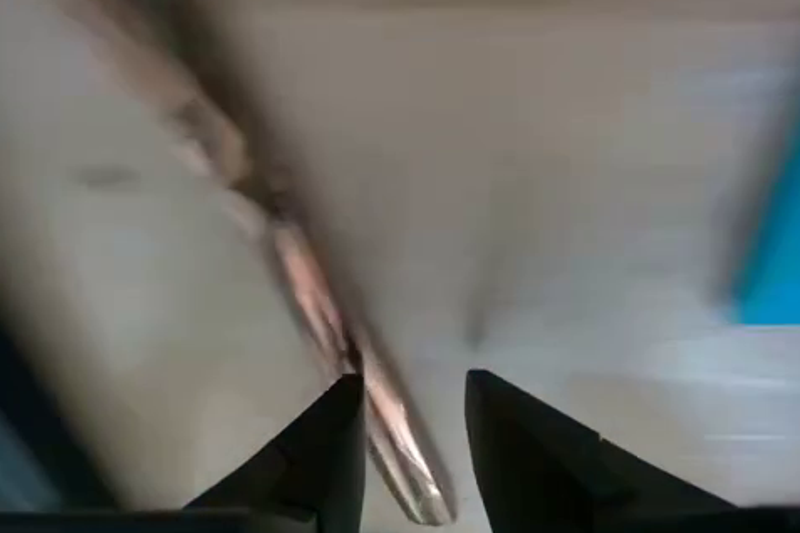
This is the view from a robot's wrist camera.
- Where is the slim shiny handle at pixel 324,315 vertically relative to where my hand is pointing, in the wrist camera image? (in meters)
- Up 0.014 m.
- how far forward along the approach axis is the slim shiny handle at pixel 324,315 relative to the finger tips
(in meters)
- 0.006 m.
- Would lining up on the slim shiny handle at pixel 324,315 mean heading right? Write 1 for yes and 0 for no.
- 0
